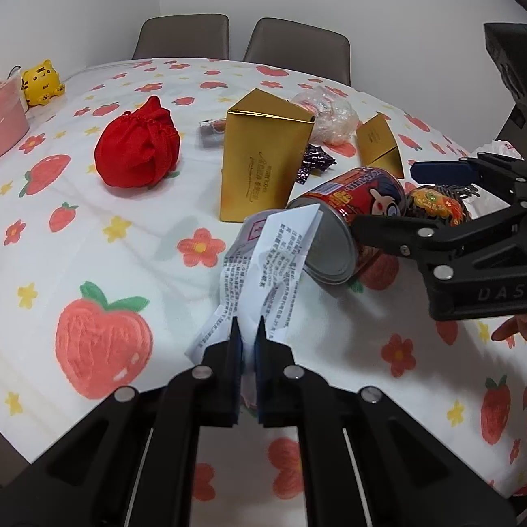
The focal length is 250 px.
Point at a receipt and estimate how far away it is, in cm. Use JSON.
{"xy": [261, 271], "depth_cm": 9.8}
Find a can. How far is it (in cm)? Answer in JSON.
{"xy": [367, 189], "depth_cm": 14.5}
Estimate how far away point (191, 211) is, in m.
0.20
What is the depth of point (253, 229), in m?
0.11
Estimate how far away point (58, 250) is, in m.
0.17
